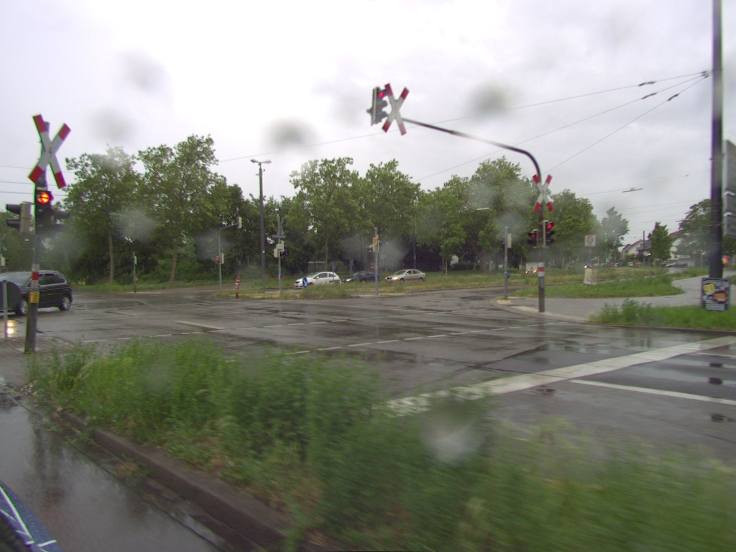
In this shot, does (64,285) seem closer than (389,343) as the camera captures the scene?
No

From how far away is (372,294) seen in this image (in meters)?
26.2

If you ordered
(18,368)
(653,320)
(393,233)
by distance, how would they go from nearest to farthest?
(18,368), (653,320), (393,233)

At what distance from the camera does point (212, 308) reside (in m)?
18.7

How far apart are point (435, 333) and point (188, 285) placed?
3787 cm

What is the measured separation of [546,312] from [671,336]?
12.8 feet

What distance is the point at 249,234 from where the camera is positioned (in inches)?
2292

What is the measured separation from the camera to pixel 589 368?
82.9 ft

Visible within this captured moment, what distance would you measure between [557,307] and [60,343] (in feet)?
49.9

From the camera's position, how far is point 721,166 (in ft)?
41.8

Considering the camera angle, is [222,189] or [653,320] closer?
[653,320]

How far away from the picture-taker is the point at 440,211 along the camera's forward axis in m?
61.3

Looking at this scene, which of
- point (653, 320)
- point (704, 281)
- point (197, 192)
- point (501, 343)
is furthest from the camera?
point (197, 192)

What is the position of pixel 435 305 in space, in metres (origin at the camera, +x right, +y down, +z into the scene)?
(2.71, 1.12, 18.24)

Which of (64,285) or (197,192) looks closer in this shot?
(64,285)

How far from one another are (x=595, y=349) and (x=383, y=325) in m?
18.0

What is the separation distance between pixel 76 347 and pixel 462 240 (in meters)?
37.1

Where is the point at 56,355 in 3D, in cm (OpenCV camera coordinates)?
(-585, 144, 870)

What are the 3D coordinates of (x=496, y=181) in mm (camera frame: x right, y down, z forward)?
(17377, -12297, 61561)

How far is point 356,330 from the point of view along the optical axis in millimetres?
11653

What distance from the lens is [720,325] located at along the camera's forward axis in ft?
36.1

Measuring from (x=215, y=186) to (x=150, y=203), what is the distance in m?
7.89

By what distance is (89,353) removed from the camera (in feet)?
29.2
